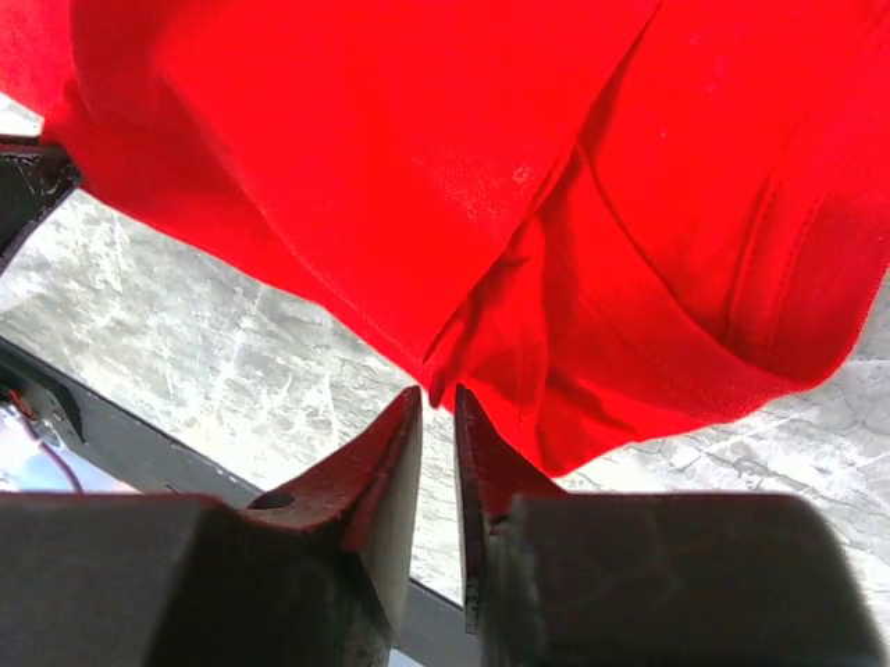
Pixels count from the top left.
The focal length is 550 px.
<question>Tell me how far the end effector's fingertips are from the red cloth near (604, 214). (in inches)</question>
<answer>2.5</answer>
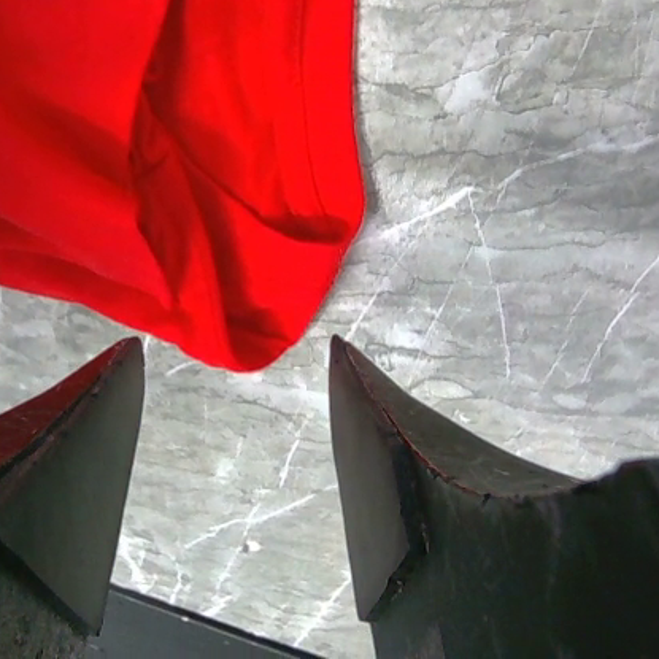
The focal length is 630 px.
<question>Tell me how far the end effector's fingertips are from the red cloth near (121, 111). (in inches)</question>
<answer>3.7</answer>
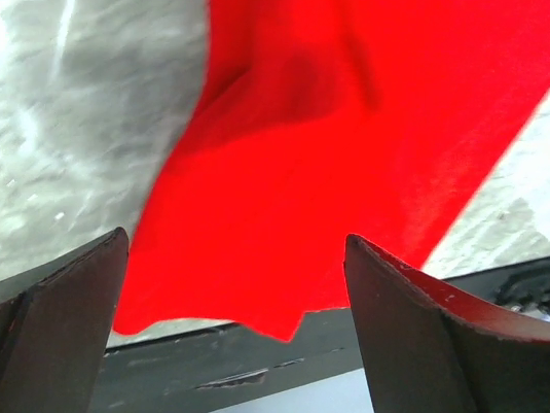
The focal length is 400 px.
<question>Tell me how far the end effector's fingertips are from the red cloth near (378, 71). (in inches)</question>
<answer>4.5</answer>
